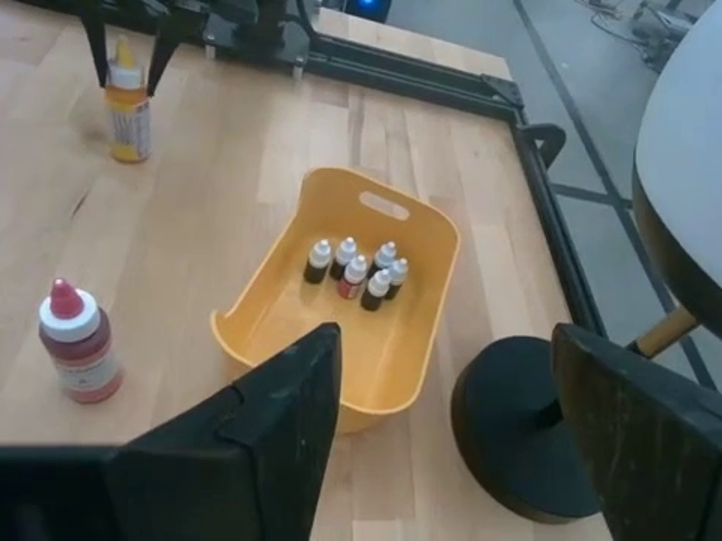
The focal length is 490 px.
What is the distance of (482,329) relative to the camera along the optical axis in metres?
0.466

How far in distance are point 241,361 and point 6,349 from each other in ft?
0.568

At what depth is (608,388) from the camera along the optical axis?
0.076m

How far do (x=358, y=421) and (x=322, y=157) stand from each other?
1.072ft

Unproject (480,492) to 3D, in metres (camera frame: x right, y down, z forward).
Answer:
(0.093, 0.171, 0.370)

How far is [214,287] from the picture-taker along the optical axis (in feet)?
1.371

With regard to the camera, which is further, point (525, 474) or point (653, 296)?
point (653, 296)

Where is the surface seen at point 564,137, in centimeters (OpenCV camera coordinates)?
(29.0, -18.9, 67.1)

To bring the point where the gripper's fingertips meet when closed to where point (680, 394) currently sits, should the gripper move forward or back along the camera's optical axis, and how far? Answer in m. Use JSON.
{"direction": "back", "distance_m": 0.042}

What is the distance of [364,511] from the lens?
0.341 m

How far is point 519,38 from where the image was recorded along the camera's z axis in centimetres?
310.3

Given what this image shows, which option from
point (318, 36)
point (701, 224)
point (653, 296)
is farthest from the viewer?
point (653, 296)

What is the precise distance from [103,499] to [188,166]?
1.623ft

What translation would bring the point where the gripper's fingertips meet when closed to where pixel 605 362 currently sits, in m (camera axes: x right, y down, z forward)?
(0.023, -0.002, -0.030)

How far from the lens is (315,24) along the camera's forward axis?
704mm

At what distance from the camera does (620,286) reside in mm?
1876

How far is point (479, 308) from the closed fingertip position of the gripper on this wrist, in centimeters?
38.7

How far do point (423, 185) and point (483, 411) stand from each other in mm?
285

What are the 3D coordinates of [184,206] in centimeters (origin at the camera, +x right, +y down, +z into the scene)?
(-16.3, -5.9, 46.1)

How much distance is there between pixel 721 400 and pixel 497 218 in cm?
52.6

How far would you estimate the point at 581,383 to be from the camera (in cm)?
8.5

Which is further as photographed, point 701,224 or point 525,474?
point 525,474

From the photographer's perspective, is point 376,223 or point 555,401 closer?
point 555,401

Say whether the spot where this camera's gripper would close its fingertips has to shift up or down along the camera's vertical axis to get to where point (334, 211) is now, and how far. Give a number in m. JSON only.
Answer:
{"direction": "up", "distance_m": 0.072}

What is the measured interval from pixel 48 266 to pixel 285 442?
15.59 inches

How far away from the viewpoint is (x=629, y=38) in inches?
144.54

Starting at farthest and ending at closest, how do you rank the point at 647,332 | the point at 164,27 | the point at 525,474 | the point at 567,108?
the point at 567,108
the point at 164,27
the point at 525,474
the point at 647,332
